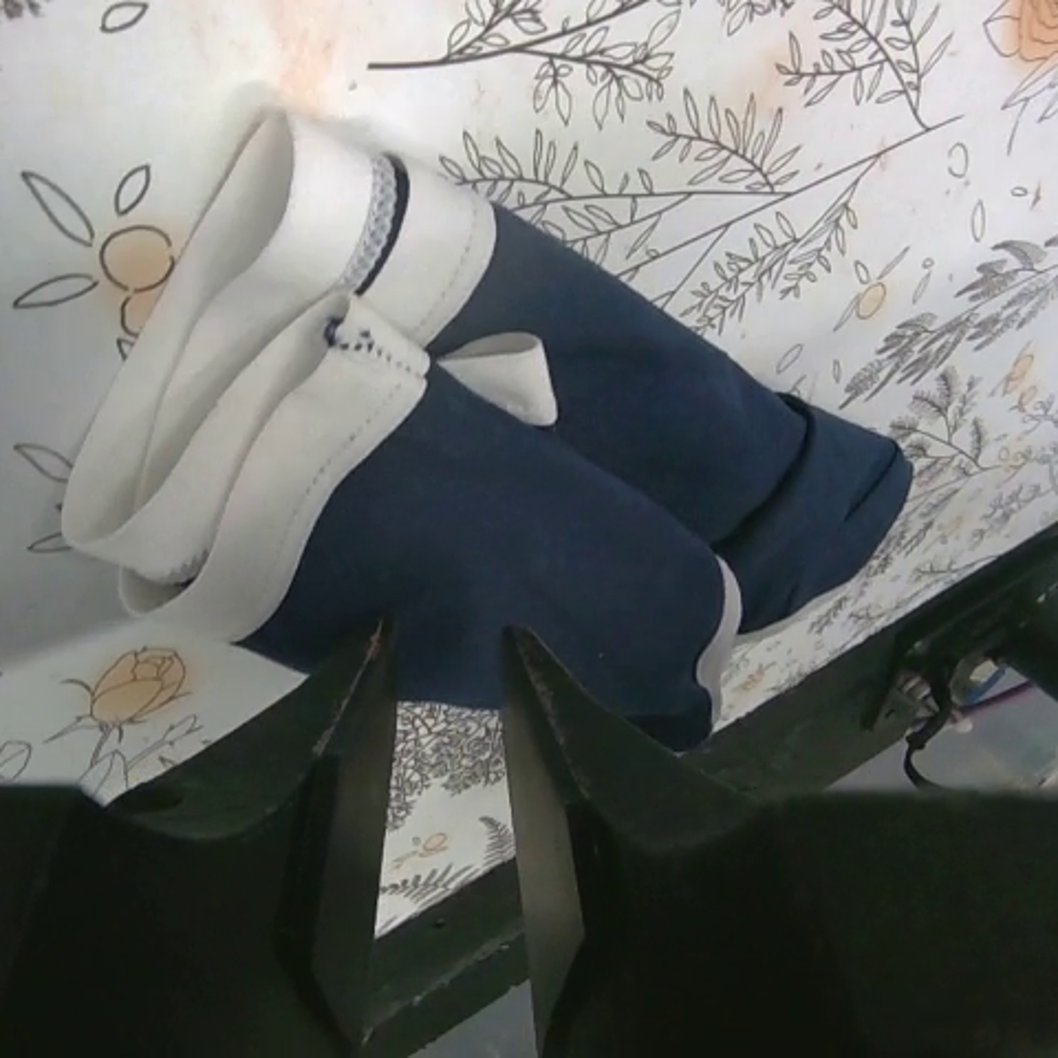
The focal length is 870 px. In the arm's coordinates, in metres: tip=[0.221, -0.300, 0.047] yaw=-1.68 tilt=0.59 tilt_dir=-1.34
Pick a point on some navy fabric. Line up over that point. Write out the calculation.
Navy fabric: pixel (772, 479)
Where the gripper would land: (425, 616)
Gap right in the picture ≈ 0.093 m
Gap up in the picture ≈ -0.007 m (measured parallel to the ground, though from here the point appears above the landing spot)
Picture right, in the arm's axes = (cos(yaw), sin(yaw)) = (cos(-1.68), sin(-1.68)) = (-0.109, -0.994)
Picture up, in the arm's axes = (-sin(yaw), cos(yaw)) = (0.994, -0.109)
Move = gap right · picture right + gap up · picture up = 0.093 · (-0.109, -0.994) + (-0.007) · (0.994, -0.109) = (-0.017, -0.092) m
New position = tip + move = (0.221, -0.300) + (-0.017, -0.092) = (0.204, -0.392) m
Distance to move = √((-0.017)² + (-0.092)²) = 0.094 m
Lined up before the move (within 0.02 m)? 0.094 ≥ 0.02, so no
